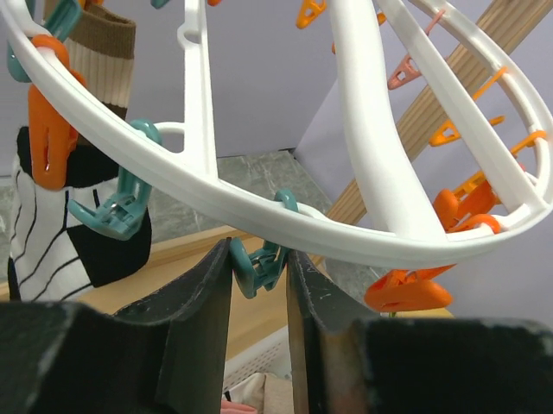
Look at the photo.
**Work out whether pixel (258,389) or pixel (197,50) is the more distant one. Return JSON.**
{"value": "pixel (258,389)"}

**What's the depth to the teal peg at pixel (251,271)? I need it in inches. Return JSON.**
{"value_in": 5.2}

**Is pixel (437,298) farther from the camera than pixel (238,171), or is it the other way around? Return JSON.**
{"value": "pixel (238,171)"}

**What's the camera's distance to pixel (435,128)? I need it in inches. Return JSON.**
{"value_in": 15.9}

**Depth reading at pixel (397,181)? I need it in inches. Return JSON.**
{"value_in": 5.2}

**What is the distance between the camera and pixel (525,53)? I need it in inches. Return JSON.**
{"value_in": 21.9}

